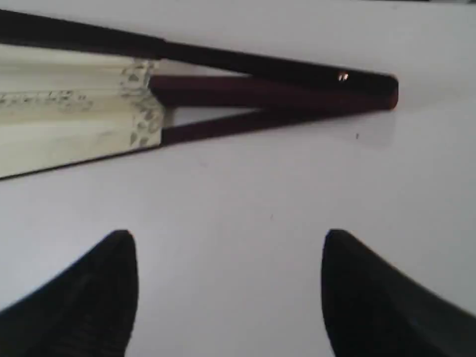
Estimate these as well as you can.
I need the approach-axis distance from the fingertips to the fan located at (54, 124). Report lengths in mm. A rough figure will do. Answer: 190
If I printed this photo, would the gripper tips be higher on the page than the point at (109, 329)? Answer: yes
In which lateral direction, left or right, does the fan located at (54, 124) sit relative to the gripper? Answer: left
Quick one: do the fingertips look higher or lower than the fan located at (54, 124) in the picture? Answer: lower
